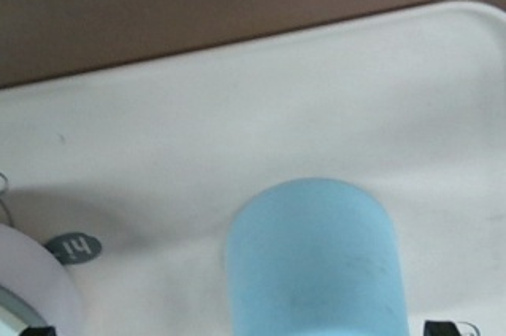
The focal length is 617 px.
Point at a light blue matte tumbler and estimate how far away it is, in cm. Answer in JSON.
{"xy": [316, 317], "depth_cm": 19.6}
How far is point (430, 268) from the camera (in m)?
0.275
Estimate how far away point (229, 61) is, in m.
0.236
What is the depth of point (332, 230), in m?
0.230
